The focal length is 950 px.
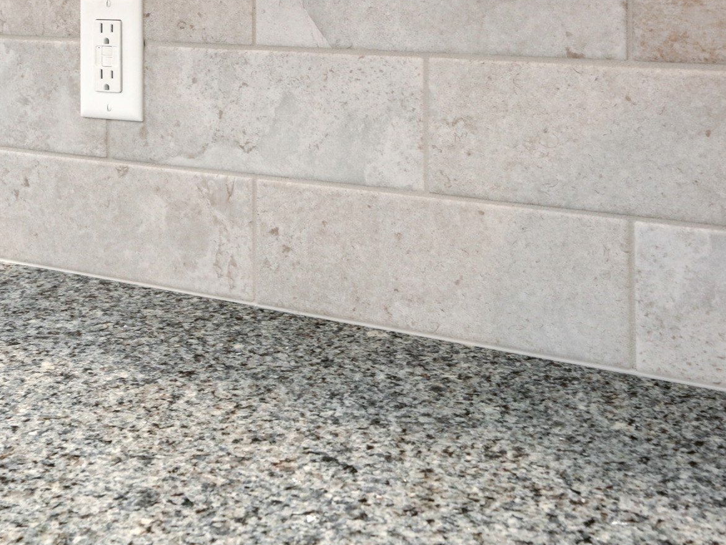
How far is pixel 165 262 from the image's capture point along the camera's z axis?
1.15 metres

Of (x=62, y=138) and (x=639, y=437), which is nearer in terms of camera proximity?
(x=639, y=437)

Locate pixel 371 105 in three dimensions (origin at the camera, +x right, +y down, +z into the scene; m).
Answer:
(0.01, -0.17, 0.98)

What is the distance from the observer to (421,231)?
97cm

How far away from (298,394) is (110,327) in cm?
29

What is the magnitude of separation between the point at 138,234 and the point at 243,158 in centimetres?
19

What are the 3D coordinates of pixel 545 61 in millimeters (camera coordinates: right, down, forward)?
(169, -196, 876)

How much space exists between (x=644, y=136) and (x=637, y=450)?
0.94 feet

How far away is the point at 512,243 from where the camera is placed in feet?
3.01

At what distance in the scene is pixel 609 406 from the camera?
2.62 feet

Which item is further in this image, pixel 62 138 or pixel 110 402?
pixel 62 138

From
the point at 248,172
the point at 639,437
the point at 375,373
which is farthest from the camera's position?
the point at 248,172

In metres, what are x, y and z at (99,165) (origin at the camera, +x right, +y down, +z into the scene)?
(-0.33, -0.13, 1.19)

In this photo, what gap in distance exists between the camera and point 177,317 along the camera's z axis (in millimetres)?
1051

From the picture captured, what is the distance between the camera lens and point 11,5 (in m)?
1.23

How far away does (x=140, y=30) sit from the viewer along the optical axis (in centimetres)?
113

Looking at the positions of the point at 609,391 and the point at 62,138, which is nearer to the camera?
the point at 609,391

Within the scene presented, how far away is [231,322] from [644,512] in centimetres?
55

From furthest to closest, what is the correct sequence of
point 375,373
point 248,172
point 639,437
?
point 248,172, point 375,373, point 639,437

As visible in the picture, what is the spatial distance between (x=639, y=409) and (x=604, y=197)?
0.20 m

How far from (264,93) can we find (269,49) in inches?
1.9

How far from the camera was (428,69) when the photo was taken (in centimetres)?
94

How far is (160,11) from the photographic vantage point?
1115 mm
